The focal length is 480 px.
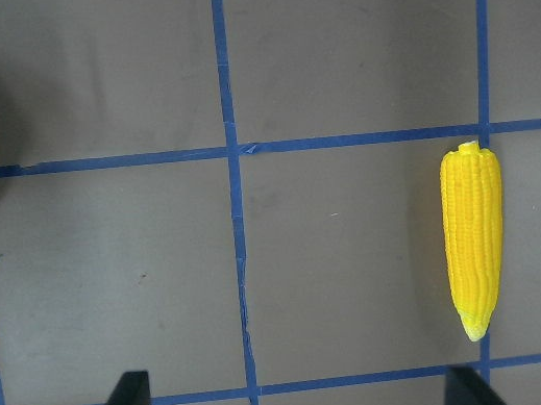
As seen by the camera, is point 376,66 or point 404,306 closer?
point 376,66

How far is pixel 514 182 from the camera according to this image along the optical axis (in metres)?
0.466

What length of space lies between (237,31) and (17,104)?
0.202m

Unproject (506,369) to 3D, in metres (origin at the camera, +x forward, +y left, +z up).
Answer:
(0.496, -0.239, -0.170)

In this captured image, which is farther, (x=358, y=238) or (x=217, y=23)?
(x=358, y=238)

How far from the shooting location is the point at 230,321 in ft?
1.518

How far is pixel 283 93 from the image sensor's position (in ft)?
1.426

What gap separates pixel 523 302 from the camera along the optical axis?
1.594 feet

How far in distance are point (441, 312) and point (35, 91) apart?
16.93 inches

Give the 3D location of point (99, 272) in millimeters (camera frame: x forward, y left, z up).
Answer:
(445, 159, -65)

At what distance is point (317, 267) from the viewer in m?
0.462

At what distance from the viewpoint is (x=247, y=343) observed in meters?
0.467

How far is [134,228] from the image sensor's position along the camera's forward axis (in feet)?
1.448

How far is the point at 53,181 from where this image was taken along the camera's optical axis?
0.428 metres

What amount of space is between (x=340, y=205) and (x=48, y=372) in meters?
0.320

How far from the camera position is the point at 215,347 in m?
0.465

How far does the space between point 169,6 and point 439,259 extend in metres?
0.341

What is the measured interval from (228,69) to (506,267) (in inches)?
12.87

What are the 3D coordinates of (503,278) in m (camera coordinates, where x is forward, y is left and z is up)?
(0.480, -0.229, -0.075)

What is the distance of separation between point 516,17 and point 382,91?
13.8 cm

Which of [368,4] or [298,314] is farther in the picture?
[298,314]
